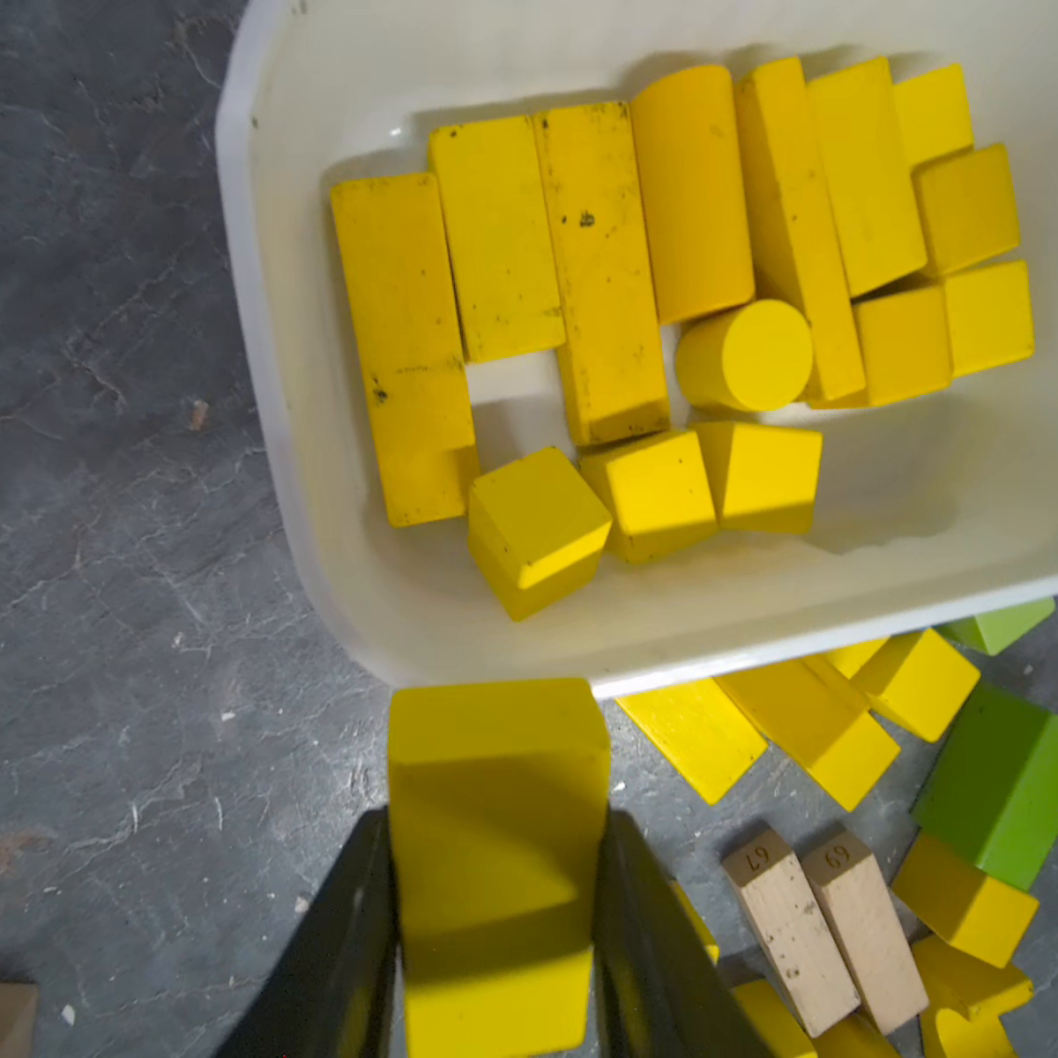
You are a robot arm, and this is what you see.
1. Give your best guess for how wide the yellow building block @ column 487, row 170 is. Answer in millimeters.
A gripper closing on the yellow building block @ column 487, row 170 needs an opening of about 29 mm.
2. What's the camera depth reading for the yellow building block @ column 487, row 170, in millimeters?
The z-distance from the camera to the yellow building block @ column 487, row 170 is 166 mm.
